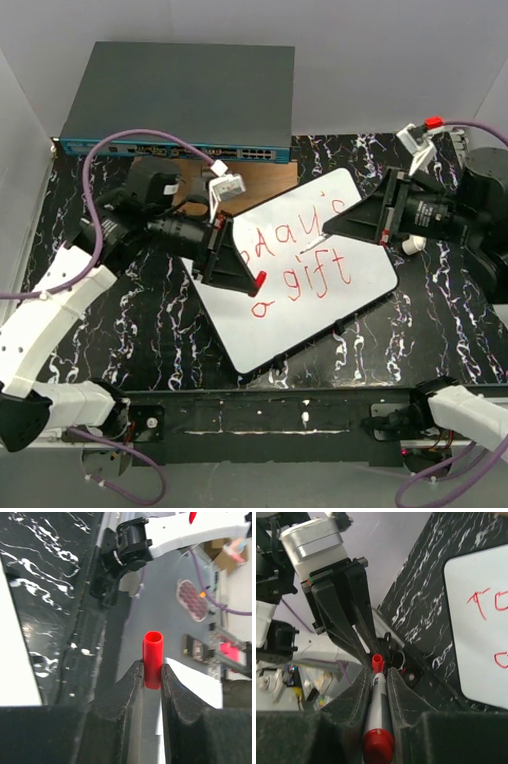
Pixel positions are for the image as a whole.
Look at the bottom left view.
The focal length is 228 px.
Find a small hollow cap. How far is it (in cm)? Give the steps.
Pixel: (153, 649)
Endpoints: (142, 660), (162, 660)
Size in pixels = 162 - 142 = 20 px
Actual size ~ 1.2 cm
Depth = focal length * actual size / size in pixels = 228 * 1.2 / 20 = 13.7 cm
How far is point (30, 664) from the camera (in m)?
0.362
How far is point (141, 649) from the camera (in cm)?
58.9
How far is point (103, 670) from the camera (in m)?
0.495
